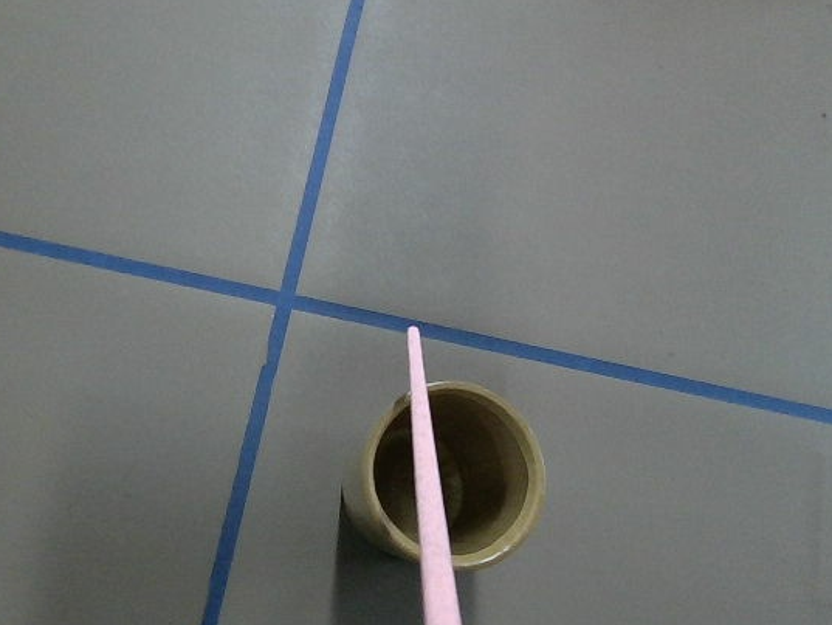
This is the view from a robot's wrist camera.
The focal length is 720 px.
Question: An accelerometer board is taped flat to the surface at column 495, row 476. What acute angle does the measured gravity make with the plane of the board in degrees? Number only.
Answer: 3

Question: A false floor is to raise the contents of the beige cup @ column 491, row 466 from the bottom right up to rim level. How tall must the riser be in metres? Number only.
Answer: 0.11

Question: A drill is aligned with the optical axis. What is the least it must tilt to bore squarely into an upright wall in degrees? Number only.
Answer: 70

